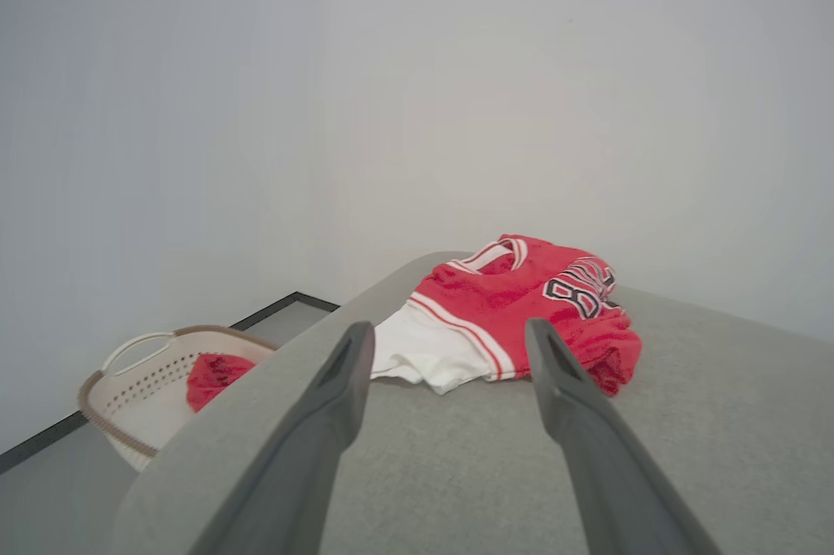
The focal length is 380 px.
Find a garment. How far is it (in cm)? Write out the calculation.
Location: (452, 338)
Endpoints: (394, 314), (625, 315)
Size in the image = sqrt((625 - 394)^2 + (315 - 314)^2) = 231 px
Actual size: about 22.6 cm
Depth = focal length * actual size / size in the image = 380 * 22.6 / 231 = 37.2 cm
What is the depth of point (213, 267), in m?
0.845
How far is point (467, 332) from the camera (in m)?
0.346
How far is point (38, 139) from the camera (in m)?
0.517
